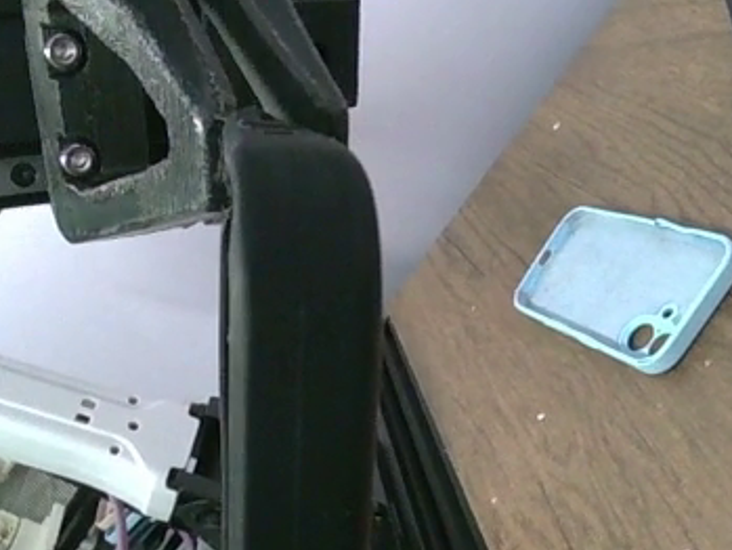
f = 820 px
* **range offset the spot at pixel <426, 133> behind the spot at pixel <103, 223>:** 59.8 centimeters
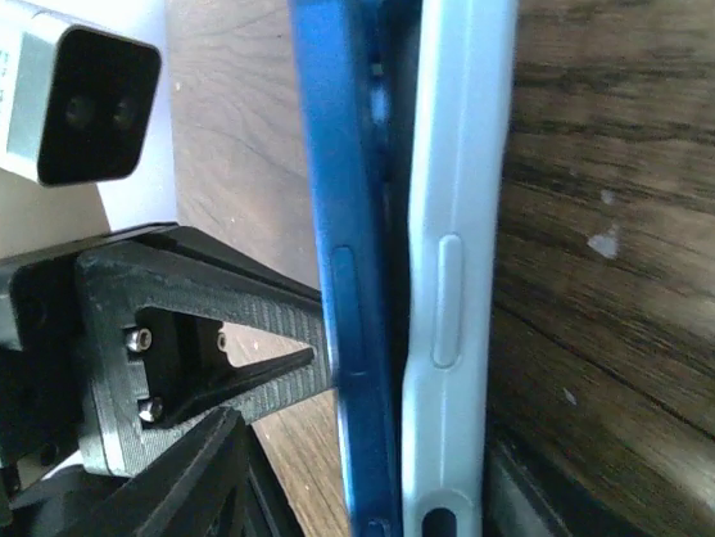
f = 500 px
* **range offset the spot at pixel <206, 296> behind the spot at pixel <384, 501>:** 4.6 centimeters
